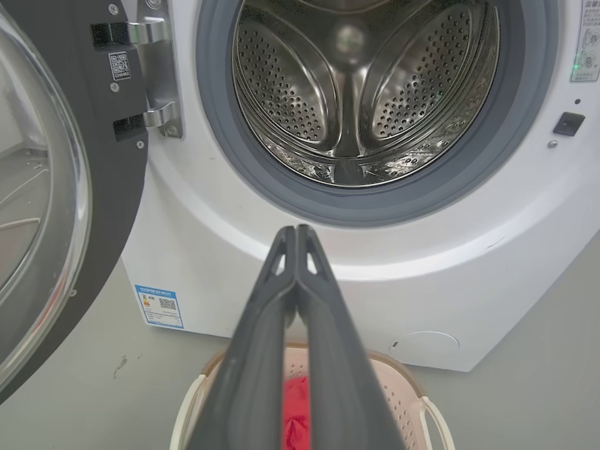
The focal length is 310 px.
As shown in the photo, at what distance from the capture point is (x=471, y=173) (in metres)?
0.344

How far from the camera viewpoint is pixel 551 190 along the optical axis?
13.30 inches

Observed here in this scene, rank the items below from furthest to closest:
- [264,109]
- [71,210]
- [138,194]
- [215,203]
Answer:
[264,109] → [215,203] → [138,194] → [71,210]

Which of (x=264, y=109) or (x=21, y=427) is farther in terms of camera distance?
(x=264, y=109)

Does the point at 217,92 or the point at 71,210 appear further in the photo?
the point at 217,92

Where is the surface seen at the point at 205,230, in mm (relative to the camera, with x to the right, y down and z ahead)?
(-126, 8, 413)

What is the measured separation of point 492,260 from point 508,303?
0.100 metres

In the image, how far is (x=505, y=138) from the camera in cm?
31.5

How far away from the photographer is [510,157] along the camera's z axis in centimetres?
33.1

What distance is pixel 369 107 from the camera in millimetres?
683

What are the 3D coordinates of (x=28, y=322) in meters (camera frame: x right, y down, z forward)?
(-0.181, 0.065, 0.203)

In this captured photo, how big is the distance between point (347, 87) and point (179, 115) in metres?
0.434

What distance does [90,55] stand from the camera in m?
0.228

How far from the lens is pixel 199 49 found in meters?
0.295

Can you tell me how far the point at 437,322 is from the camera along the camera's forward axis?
483mm

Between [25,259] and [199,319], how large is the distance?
338 mm

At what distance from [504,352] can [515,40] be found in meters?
0.616

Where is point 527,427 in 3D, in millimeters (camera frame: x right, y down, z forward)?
(397, 354, 525)

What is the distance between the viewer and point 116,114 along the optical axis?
0.874 feet

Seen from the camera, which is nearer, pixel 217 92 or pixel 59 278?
pixel 59 278

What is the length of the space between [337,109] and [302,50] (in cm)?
14.2

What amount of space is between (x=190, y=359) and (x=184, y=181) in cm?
34.7

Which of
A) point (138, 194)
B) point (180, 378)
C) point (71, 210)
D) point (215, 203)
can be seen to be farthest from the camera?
point (180, 378)
